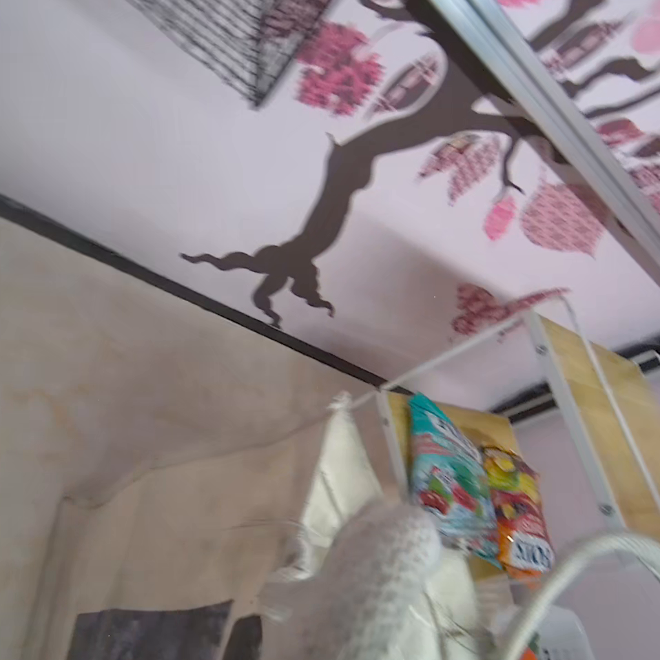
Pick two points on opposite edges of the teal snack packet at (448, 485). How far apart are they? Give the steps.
Real span ≈ 15.4 cm
Edges: (429, 400), (463, 547)
Apparent span = √((463 − 429)² + (547 − 400)²) = 151 px
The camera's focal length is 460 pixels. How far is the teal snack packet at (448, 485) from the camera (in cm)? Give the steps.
Depth = focal length × real span / apparent span = 460 × 15.4 / 151 = 46.9 cm
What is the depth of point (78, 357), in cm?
49.2
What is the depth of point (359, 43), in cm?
41.8
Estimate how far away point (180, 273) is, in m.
0.62
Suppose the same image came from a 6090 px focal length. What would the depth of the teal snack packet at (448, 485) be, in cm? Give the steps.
Depth = focal length × real span / apparent span = 6090 × 15.4 / 151 = 621.1 cm
